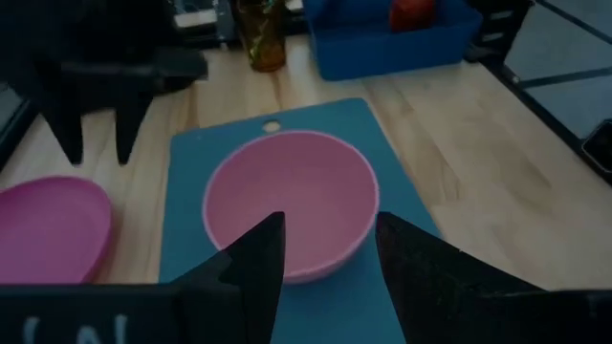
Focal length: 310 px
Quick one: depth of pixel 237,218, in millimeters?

296mm

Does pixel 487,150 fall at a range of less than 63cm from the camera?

yes

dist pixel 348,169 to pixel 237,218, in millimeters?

115mm

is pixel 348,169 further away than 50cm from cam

no

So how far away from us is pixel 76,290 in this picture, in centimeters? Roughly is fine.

4cm

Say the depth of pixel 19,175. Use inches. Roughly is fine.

16in

